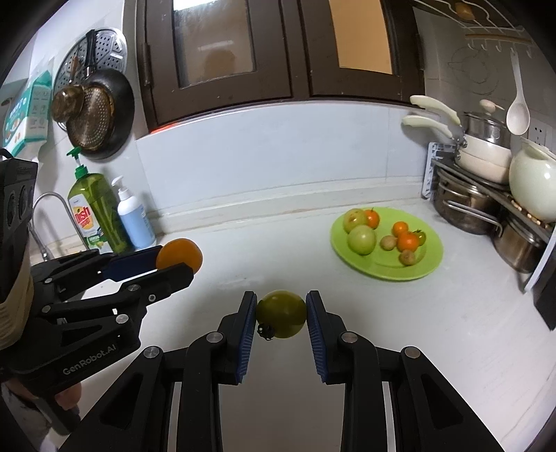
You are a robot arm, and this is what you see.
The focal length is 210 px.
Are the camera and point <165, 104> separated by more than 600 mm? nope
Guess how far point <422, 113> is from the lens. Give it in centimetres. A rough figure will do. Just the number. 39
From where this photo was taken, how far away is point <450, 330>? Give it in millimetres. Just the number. 207
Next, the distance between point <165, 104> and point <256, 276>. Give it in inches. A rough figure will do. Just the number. 18
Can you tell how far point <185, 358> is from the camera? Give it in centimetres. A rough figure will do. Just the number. 7
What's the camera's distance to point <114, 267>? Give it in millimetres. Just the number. 123
